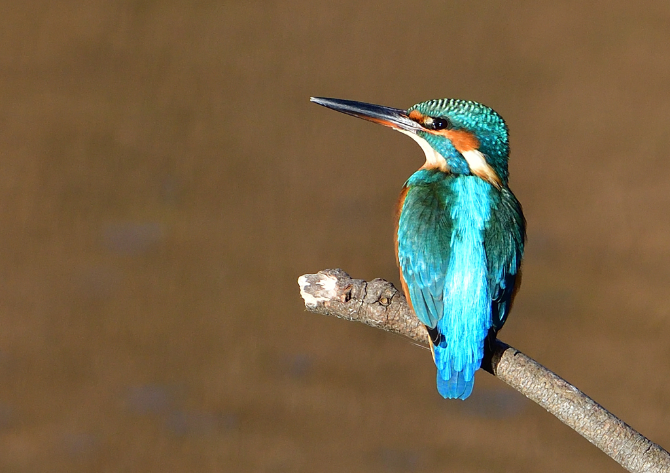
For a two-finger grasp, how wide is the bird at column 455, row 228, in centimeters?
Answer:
about 5.0cm
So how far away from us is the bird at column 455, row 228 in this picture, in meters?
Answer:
about 0.431m
